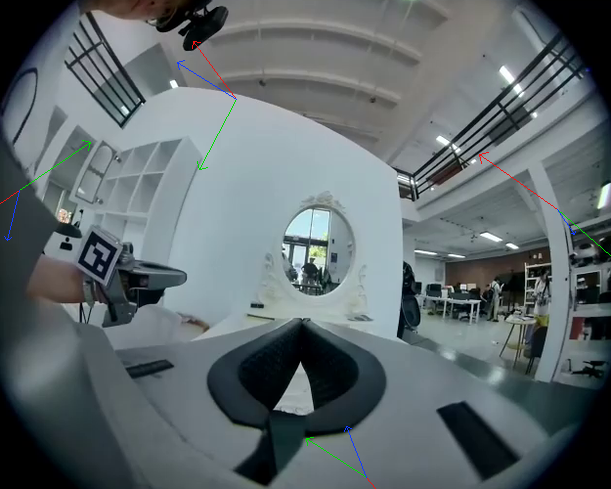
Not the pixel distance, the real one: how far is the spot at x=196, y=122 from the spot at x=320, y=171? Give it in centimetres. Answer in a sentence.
Measured in 3D, the distance from the spot at x=196, y=122 to the spot at x=320, y=171 is 143.1 centimeters.
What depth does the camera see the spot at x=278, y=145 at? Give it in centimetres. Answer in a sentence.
The spot at x=278, y=145 is at a depth of 104.6 centimeters.
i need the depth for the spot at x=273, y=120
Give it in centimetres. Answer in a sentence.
The spot at x=273, y=120 is at a depth of 109.9 centimeters.
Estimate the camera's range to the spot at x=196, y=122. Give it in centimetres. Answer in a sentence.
As far as I can tell, the spot at x=196, y=122 is 104.5 centimeters from the camera.
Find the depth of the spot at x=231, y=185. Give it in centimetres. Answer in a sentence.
The distance from the camera to the spot at x=231, y=185 is 95.2 centimeters.
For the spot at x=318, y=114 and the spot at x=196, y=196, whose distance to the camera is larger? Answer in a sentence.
Ranking the spot at x=318, y=114 and the spot at x=196, y=196 by depth, the farther comes out as the spot at x=318, y=114.
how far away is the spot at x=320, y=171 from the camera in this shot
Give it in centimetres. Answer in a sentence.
The spot at x=320, y=171 is at a depth of 103.1 centimeters.
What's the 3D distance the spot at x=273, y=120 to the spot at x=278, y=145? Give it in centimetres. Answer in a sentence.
The 3D distance between the spot at x=273, y=120 and the spot at x=278, y=145 comes to 34.5 centimeters.
